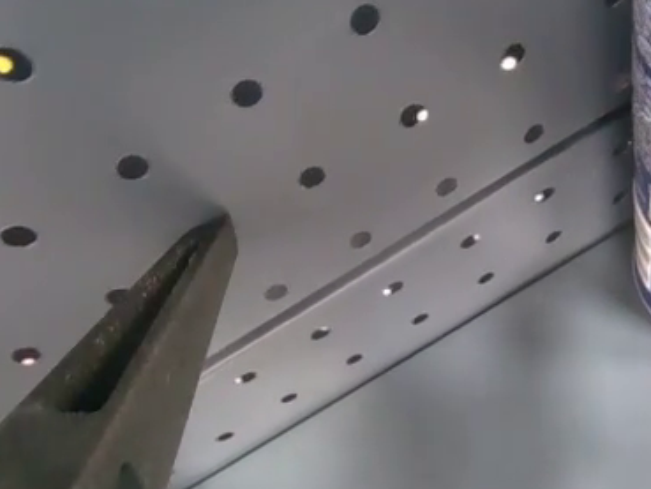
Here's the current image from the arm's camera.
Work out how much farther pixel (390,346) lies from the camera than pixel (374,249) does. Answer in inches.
1.3 inches

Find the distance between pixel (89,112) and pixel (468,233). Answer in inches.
3.7 inches

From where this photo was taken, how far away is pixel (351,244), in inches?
5.6 inches

